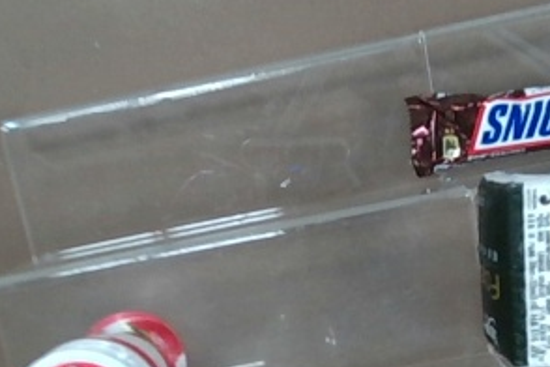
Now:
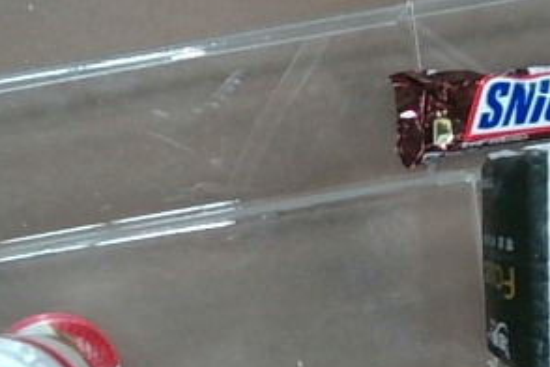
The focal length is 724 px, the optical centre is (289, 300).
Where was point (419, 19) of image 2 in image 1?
[431, 46]
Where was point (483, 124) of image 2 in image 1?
[485, 140]
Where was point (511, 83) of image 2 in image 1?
[509, 104]
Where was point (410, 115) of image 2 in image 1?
[423, 132]
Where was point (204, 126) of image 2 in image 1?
[247, 143]
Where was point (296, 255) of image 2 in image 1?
[328, 253]
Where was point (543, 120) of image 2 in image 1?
[537, 135]
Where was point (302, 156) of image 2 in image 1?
[331, 167]
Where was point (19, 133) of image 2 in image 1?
[91, 155]
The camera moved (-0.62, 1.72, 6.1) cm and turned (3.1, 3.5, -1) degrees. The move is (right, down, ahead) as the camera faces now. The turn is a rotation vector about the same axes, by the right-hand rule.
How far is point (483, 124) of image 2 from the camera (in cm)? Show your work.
In image 1: (485, 140)
Lens distortion: small
Corrected for the turn = (485, 140) rotated by (-3.1, -3.5, 1) degrees = (439, 186)
Parallax in y = 186 − 124 = 62 px
Pixels from centre = 186 − 300 = -114 px
Depth = (focal length × move down − pixels from centre × move ahead) / parallax = (724 × 1.72 − (-114) × 6.1) / 62 = (1245.28 − (-695.4)) / 62 = 1940.68 / 62 = 31.3 cm
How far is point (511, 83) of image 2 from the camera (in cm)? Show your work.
In image 1: (509, 104)
Lens distortion: small
Corrected for the turn = (509, 104) rotated by (-3.1, -3.5, 1) degrees = (462, 152)
Parallax in y = 152 − 83 = 69 px
Pixels from centre = 152 − 300 = -148 px
Depth = (focal length × move down − pixels from centre × move ahead) / parallax = (724 × 1.72 − (-148) × 6.1) / 69 = (1245.28 − (-902.8)) / 69 = 2148.08 / 69 = 31.1 cm
